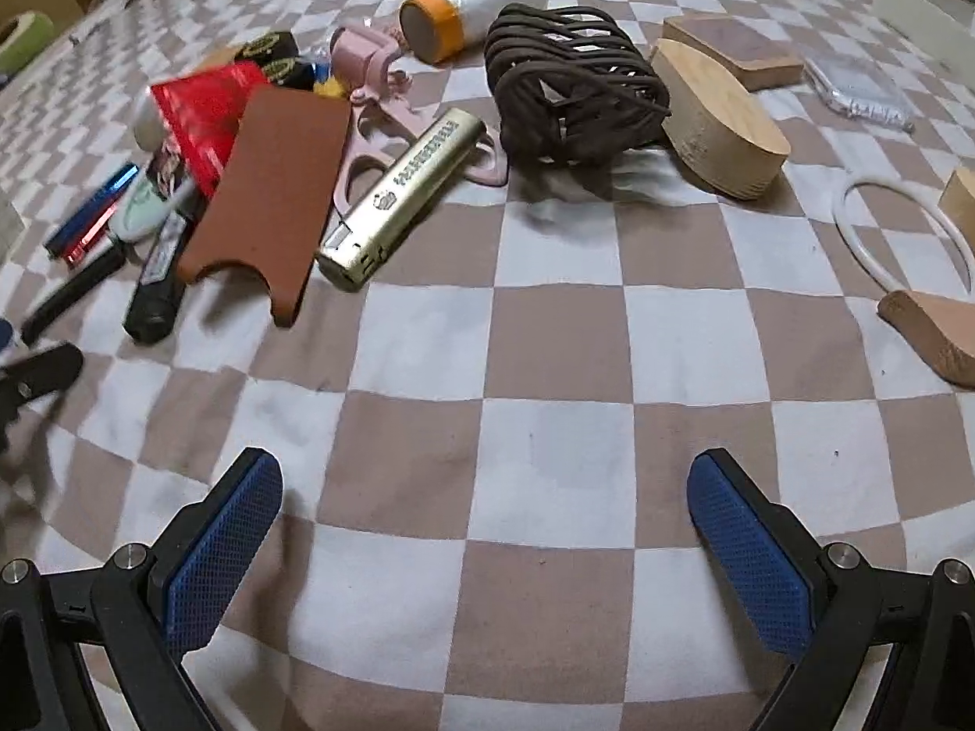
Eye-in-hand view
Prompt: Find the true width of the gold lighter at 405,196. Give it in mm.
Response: Close to 20 millimetres.

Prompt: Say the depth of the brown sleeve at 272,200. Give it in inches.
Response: Close to 6.3 inches.

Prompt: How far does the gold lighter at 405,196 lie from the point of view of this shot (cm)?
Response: Depth: 16.2 centimetres.

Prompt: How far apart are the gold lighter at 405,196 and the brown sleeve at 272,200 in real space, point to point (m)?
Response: That's roughly 0.050 metres.

